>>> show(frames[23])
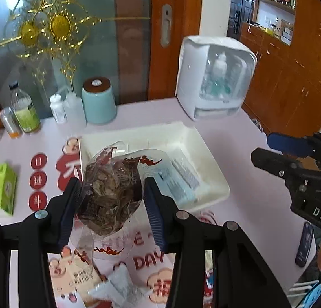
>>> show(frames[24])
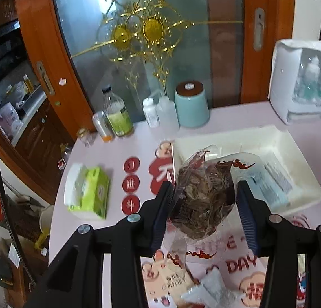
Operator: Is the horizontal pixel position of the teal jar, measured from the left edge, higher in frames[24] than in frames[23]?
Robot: Yes
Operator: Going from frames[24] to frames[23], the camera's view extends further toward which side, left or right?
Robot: Right
